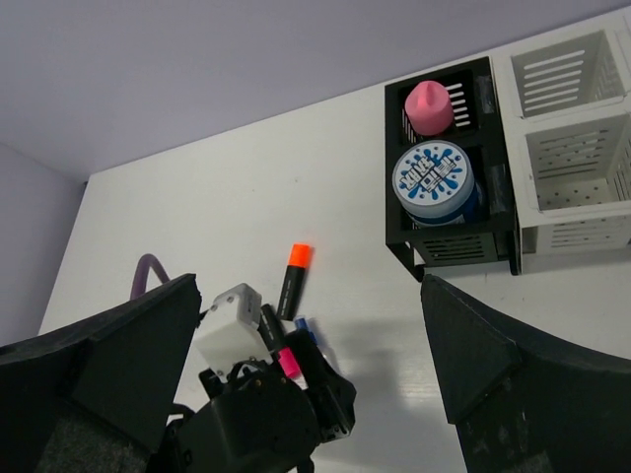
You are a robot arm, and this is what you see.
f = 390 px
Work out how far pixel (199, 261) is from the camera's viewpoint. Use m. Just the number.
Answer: 0.629
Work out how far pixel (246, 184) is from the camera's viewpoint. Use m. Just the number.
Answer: 0.647
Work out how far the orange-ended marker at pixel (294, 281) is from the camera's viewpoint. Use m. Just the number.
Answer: 0.515
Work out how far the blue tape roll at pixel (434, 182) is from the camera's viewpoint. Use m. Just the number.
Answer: 0.309
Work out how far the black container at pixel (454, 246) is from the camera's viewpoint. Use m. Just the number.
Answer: 0.369
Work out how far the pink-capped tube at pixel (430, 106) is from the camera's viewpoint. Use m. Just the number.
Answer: 0.355
